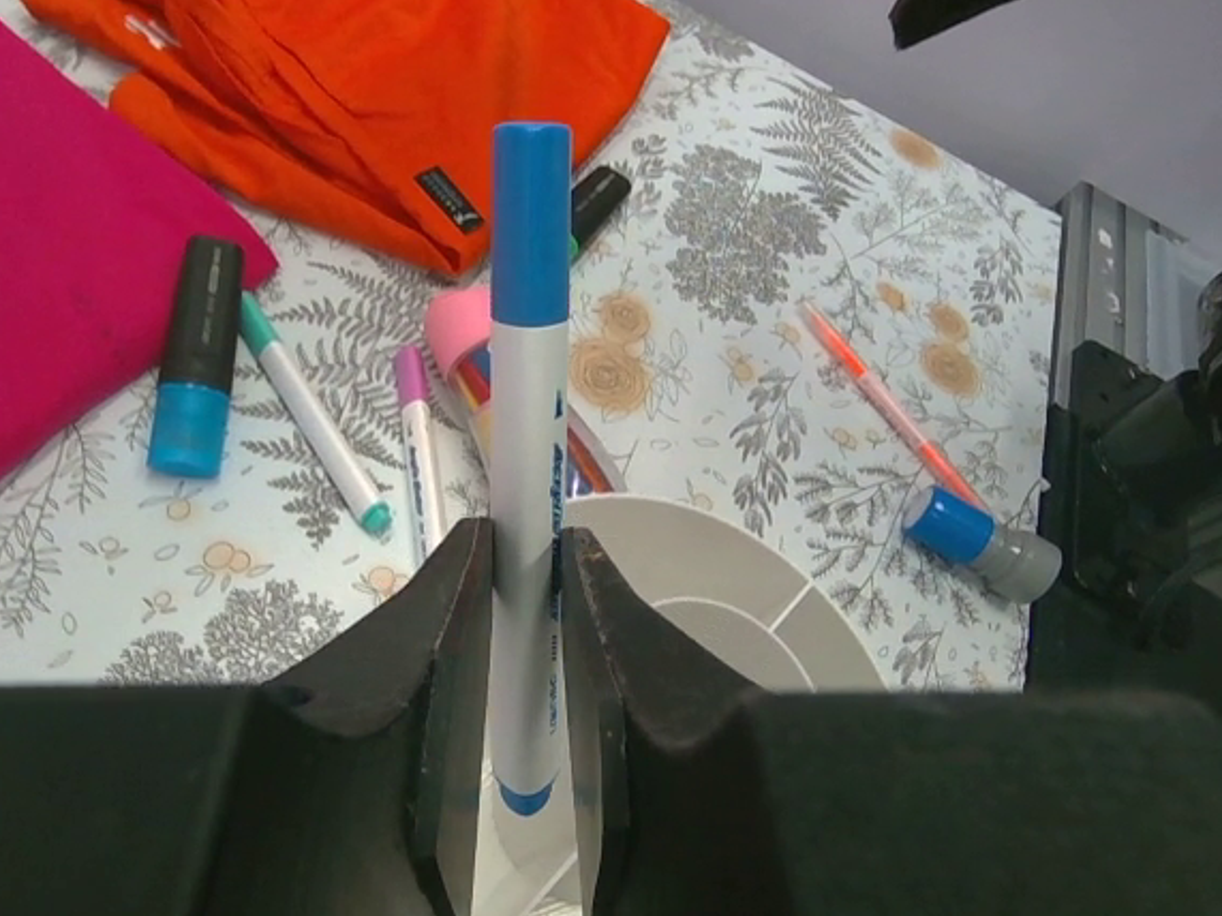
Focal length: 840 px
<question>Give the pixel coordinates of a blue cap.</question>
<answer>(x=531, y=230)</answer>
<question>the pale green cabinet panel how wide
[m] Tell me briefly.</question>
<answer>No pale green cabinet panel in view, so I can't say.</answer>
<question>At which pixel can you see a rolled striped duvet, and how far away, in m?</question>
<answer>I can't spot any rolled striped duvet.</answer>
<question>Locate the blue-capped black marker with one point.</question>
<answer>(x=193, y=358)</answer>
